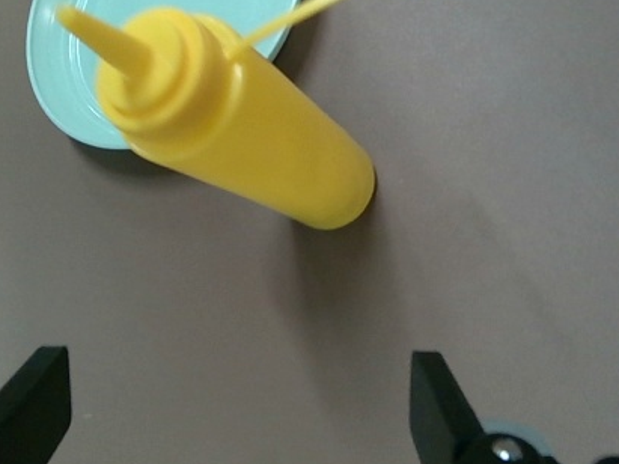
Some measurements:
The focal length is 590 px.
### How far should you strafe to line up with the yellow squeeze bottle? In centimeters, please. Positive means right.
-1.3

### Estimate how far from the lens the yellow squeeze bottle is. In centimeters, please.
15.8

